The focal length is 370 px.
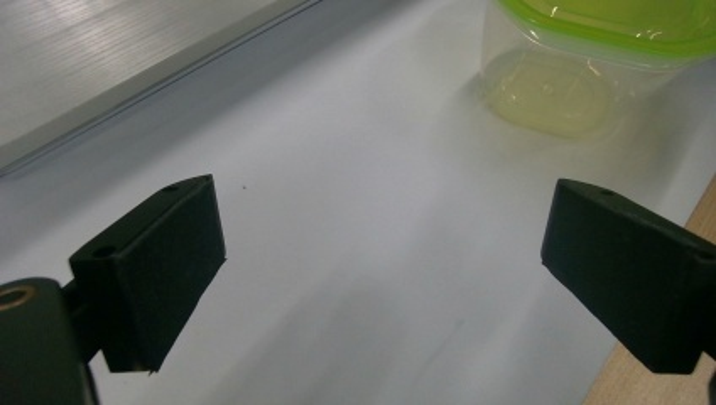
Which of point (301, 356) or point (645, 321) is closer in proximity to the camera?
point (645, 321)

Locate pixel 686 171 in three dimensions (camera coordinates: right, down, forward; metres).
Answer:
(0.158, -0.015, 0.175)

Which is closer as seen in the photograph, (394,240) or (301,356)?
(301,356)

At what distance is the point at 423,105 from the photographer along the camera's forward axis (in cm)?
19.7

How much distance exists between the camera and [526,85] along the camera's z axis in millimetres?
207

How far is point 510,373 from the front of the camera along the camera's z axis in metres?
0.126

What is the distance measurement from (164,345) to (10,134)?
0.164 m

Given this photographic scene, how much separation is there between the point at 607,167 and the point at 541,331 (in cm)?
9.3

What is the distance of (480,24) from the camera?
23.8 cm

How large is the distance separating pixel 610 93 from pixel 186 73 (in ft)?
0.788

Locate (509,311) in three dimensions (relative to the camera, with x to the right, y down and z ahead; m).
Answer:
(0.057, 0.041, 0.138)

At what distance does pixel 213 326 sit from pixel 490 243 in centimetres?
11.4

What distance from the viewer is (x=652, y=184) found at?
0.171m

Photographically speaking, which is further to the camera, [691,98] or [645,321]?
[691,98]

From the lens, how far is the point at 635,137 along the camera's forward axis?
0.612ft

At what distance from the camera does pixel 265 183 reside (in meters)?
0.169

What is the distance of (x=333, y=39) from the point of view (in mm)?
229
